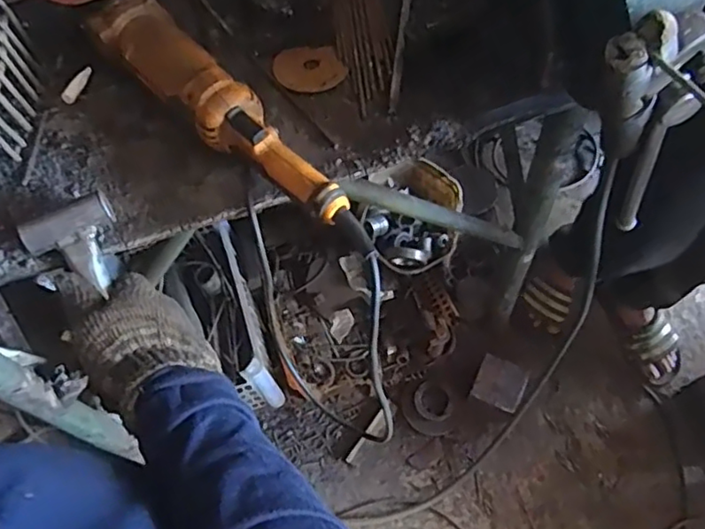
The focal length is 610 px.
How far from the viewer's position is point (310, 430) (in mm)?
1328

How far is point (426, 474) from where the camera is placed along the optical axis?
1278mm

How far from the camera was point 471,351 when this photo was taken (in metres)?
1.33

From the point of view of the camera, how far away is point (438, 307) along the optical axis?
1324 mm

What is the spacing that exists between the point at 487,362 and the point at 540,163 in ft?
1.95

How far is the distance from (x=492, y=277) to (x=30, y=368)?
913mm

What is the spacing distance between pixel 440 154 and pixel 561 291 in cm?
44.9

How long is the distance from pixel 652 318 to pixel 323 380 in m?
0.73

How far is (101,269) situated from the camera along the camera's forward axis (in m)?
0.52

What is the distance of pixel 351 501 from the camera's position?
1265 millimetres

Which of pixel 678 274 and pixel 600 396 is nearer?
pixel 678 274

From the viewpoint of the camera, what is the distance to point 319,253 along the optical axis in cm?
135.8

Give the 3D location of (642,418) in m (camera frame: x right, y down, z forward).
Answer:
(0.620, 0.329, 1.288)

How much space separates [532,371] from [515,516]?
29.1cm

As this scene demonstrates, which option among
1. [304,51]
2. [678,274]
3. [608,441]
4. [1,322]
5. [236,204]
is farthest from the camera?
[608,441]

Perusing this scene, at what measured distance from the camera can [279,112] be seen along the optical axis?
593mm

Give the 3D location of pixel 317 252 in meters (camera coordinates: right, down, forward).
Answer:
(-0.076, -0.026, 1.357)

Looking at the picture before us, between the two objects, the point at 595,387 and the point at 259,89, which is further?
the point at 595,387

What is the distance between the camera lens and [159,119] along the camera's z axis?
1.965 ft

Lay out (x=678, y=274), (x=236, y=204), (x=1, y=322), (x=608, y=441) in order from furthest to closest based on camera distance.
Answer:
(x=608, y=441)
(x=678, y=274)
(x=1, y=322)
(x=236, y=204)

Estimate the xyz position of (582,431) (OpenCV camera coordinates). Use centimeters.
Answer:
(48.9, 35.6, 128.6)

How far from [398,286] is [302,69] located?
2.617 ft
